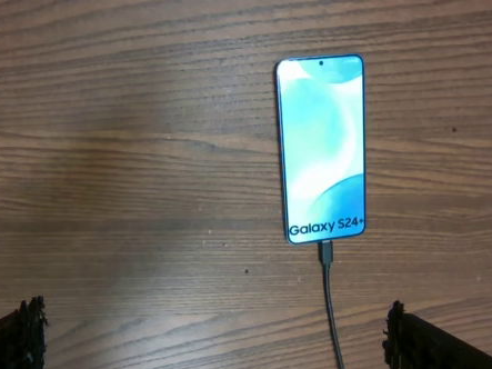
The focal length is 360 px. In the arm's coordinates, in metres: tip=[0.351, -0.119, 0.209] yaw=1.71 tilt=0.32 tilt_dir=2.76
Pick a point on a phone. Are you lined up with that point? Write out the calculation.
Phone: at (320, 81)
Where the gripper would land: (175, 194)
Offset right in the picture ~ 0.118 m
Offset up in the picture ~ 0.095 m
Picture right, in the arm's axes = (cos(yaw), sin(yaw)) = (cos(1.71), sin(1.71)) = (-0.139, 0.990)
Picture up, in the arm's axes = (-sin(yaw), cos(yaw)) = (-0.990, -0.139)
Move = offset right * picture right + offset up * picture up = 0.118 * (-0.139, 0.990) + 0.095 * (-0.990, -0.139) = (-0.110, 0.104) m
Target = tip + move = (0.351, -0.119) + (-0.110, 0.104) = (0.241, -0.015) m
Distance to move = sqrt((-0.110)**2 + 0.104**2) = 0.151 m
Lined up (within 0.02 m)? 0.151 >= 0.02, so no
